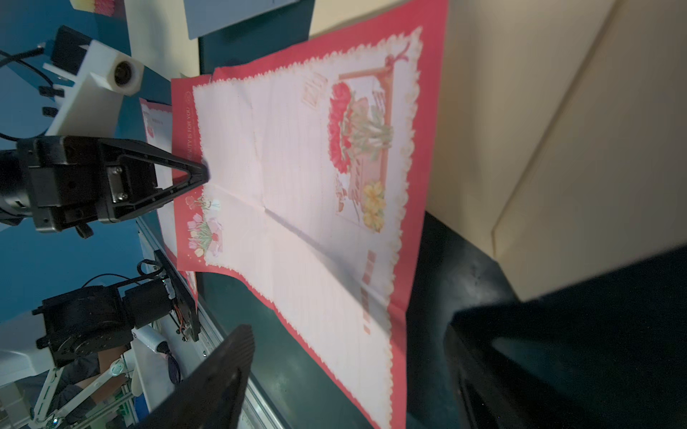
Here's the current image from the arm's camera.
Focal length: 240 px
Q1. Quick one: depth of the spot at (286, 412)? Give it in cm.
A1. 22.1

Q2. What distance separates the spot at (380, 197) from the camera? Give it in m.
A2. 0.100

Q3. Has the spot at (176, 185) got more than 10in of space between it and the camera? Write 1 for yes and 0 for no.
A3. 0

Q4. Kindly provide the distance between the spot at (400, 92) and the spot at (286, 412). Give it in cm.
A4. 26.6

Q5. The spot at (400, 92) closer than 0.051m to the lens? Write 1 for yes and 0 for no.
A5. 0

